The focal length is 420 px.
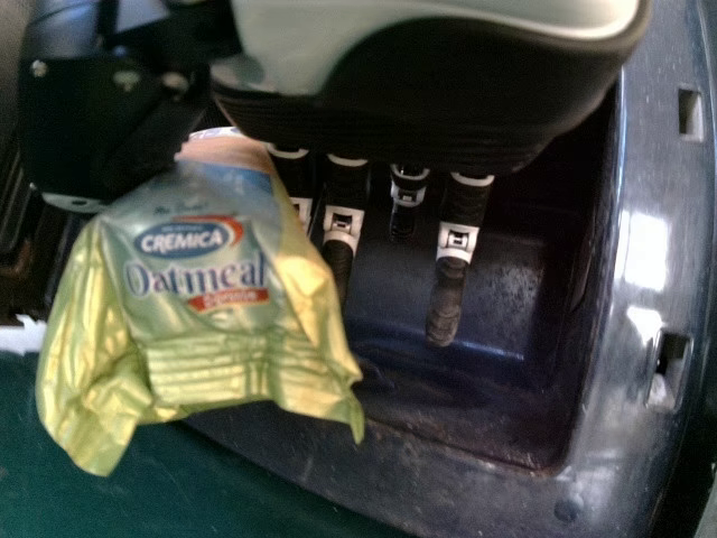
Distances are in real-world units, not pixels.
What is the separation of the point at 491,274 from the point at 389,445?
12.70 inches

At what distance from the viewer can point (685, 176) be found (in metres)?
0.121

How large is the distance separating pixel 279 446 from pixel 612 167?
0.535ft

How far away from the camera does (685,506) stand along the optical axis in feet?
0.277

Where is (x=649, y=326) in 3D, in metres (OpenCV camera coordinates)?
(0.080, 0.020, 0.115)

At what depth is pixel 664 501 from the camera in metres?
0.096

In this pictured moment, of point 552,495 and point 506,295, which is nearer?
point 552,495

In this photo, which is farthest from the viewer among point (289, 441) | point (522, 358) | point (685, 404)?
point (522, 358)

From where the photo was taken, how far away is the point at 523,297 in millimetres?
415

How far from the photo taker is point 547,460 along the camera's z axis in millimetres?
121

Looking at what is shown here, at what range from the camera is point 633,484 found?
0.104 m

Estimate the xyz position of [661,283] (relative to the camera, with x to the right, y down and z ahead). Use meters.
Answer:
(0.086, 0.006, 0.117)

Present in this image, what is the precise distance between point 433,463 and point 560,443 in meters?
0.042

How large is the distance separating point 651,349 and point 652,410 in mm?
19

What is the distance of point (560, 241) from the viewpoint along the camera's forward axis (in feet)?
1.337

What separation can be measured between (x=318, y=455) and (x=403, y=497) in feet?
0.116

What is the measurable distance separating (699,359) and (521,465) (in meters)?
0.065

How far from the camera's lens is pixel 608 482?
0.351 ft

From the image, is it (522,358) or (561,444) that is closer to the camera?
(561,444)

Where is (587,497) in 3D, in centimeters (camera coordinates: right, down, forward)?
(6.0, 7.1, 10.8)

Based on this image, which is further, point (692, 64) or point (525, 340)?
point (525, 340)

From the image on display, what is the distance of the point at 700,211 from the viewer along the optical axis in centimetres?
11.6

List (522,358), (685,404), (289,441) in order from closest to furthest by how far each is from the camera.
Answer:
1. (685,404)
2. (289,441)
3. (522,358)
